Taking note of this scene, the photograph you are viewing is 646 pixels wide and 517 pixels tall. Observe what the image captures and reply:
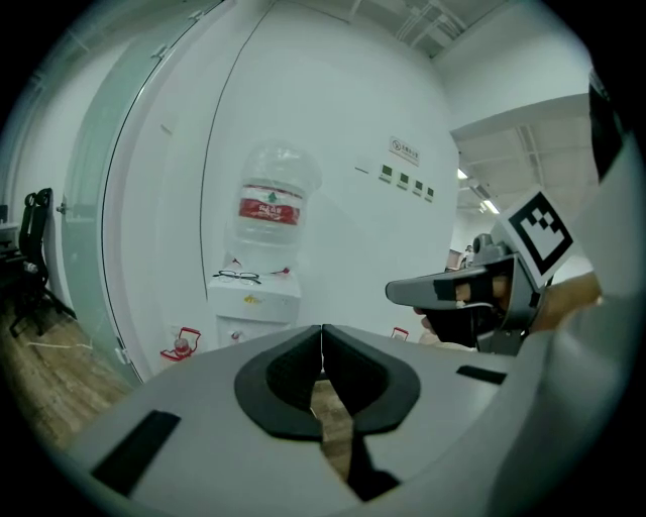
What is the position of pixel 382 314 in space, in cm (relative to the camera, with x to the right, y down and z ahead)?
(38.1, 37.7, 90.5)

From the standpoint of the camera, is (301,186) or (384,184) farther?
(384,184)

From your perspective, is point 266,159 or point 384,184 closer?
point 266,159

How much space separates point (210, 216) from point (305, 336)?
69.4 centimetres

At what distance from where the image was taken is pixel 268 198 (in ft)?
1.328

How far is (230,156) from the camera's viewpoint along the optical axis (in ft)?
1.734

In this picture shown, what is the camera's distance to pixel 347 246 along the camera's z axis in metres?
0.754

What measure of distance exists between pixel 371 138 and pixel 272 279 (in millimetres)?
848

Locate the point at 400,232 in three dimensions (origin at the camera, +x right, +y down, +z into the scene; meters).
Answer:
(0.451, -0.134, 0.825)

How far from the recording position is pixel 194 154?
46.9cm

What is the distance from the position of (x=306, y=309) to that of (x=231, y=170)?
2.437 feet

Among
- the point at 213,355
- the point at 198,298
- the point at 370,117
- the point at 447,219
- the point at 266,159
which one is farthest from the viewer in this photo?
the point at 447,219

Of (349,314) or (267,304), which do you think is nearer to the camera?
(267,304)

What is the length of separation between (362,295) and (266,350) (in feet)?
2.701

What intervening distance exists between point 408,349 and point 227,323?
521 millimetres

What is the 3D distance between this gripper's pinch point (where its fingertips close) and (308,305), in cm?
68.3

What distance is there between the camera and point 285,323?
46.4cm

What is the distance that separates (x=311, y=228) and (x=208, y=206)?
1.529 feet

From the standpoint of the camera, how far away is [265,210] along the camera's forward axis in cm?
41.0

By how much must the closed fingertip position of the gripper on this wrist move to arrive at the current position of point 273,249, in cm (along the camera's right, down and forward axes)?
(-16.5, -7.2, 36.0)

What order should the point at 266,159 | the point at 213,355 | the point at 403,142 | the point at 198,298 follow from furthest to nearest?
the point at 403,142 > the point at 198,298 > the point at 266,159 > the point at 213,355

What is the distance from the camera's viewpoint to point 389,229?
80.1cm

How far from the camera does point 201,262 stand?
57.1 cm

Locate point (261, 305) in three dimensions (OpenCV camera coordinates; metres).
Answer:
(-0.180, 0.148, 0.424)

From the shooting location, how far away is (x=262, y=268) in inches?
18.91

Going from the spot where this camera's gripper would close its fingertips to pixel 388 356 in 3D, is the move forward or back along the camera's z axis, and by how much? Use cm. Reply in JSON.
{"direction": "back", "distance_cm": 4.4}

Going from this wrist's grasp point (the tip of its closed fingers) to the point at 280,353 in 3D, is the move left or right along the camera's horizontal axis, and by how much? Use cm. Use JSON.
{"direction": "left", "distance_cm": 3.0}
